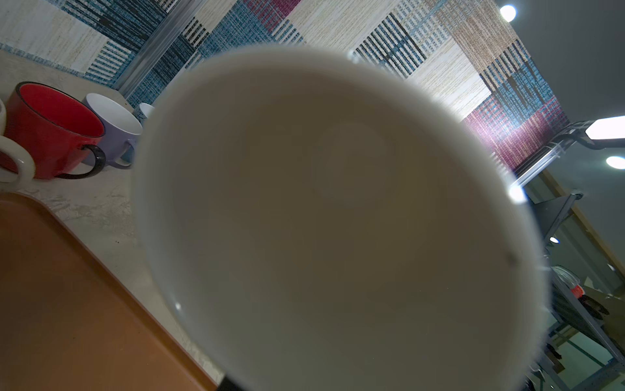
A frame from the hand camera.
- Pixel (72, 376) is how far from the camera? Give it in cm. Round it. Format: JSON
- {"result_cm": 20}
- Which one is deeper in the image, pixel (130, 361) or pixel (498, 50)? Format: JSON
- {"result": "pixel (498, 50)"}
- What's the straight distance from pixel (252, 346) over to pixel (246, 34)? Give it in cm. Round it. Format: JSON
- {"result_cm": 76}
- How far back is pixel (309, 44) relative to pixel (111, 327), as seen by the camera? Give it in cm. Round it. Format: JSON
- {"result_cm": 40}
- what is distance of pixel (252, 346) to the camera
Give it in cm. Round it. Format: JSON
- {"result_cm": 6}
